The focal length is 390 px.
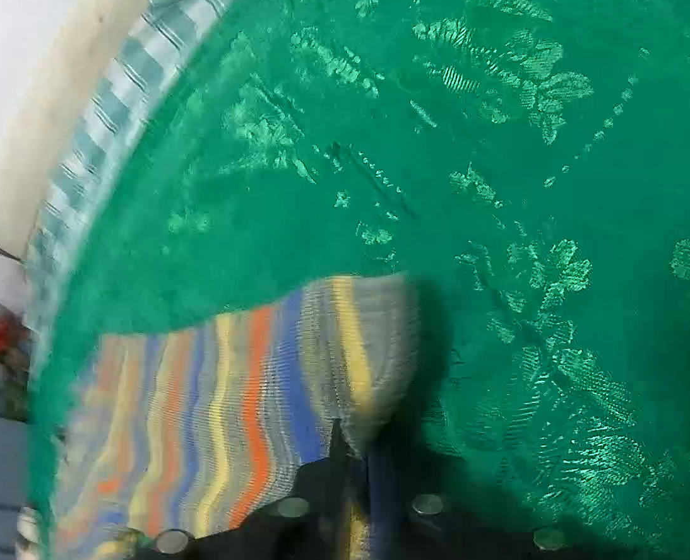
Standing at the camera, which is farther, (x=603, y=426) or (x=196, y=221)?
(x=196, y=221)

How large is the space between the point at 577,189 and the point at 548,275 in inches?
0.83

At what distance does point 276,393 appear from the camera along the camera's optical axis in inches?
5.15

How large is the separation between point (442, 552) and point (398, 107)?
5.12 inches

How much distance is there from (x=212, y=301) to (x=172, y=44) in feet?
3.931

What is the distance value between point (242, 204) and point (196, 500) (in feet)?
0.481

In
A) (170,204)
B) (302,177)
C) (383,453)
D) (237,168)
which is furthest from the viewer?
(170,204)

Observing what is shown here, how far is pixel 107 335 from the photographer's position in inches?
13.10

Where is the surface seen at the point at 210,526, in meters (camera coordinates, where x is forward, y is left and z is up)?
(0.137, 0.061, -0.106)

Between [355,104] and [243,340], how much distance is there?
10.6cm

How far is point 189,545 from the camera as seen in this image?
5.6 cm

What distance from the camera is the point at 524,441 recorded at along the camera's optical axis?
2.76 inches

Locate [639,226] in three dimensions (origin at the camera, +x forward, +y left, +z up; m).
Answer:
(0.062, -0.060, 0.013)

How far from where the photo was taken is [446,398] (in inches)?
3.42

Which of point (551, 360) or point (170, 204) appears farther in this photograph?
point (170, 204)

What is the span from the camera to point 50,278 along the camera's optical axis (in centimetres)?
128.7

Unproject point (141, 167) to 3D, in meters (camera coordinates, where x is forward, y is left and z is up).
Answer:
(0.485, 0.290, 0.168)

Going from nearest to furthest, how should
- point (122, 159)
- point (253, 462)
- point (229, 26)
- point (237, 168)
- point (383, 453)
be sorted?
point (383, 453)
point (253, 462)
point (237, 168)
point (229, 26)
point (122, 159)

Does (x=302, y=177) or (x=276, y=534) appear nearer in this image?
(x=276, y=534)

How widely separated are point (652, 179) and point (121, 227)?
512mm

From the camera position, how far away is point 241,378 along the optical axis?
5.84 inches

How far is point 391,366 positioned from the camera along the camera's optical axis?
3.85 inches

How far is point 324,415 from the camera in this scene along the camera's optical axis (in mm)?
111
